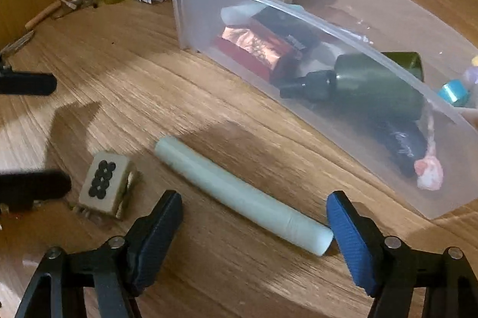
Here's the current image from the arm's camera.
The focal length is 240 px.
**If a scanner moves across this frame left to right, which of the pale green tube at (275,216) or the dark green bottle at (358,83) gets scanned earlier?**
The pale green tube.

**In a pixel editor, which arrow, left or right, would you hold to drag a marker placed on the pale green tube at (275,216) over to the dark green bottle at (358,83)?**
Right.

